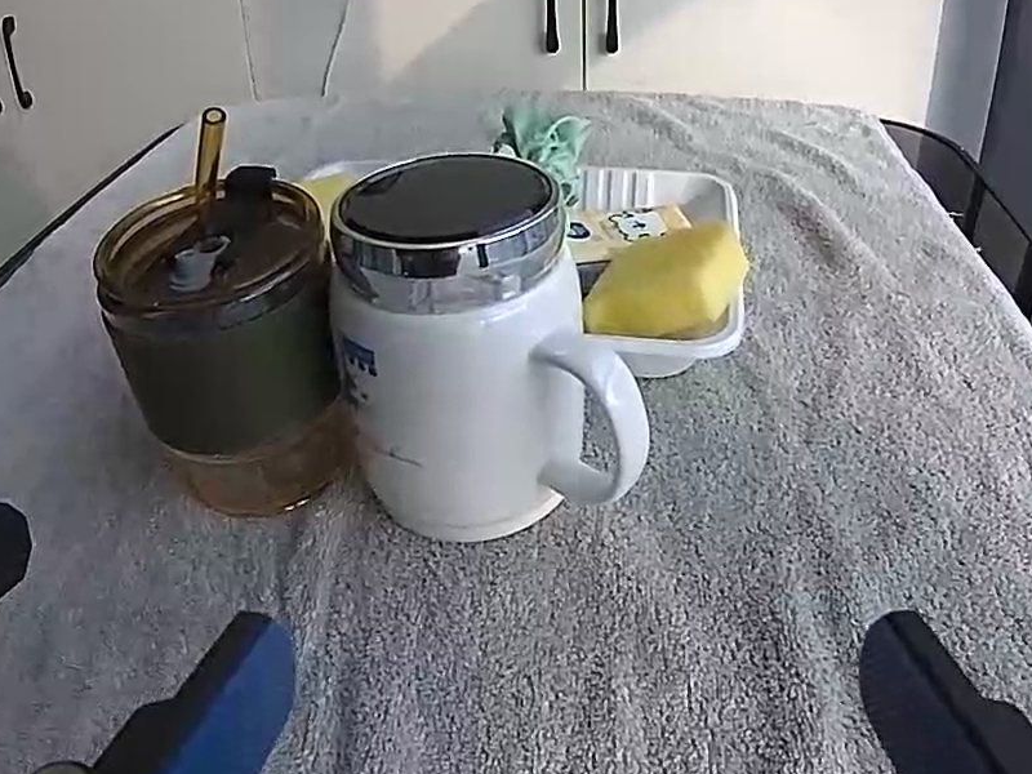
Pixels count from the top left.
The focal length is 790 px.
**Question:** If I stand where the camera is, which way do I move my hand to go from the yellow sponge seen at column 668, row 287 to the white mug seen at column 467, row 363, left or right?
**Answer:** Left

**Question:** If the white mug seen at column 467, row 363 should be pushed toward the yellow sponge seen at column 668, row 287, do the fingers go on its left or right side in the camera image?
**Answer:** Left

